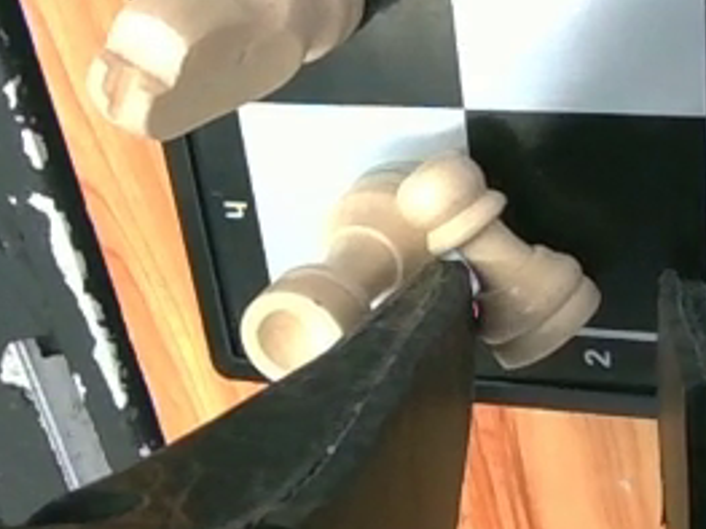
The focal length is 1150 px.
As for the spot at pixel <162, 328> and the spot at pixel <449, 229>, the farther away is the spot at pixel <162, 328>.
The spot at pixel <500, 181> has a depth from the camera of 15.1 centimetres.
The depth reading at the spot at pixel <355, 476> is 8.8 centimetres.
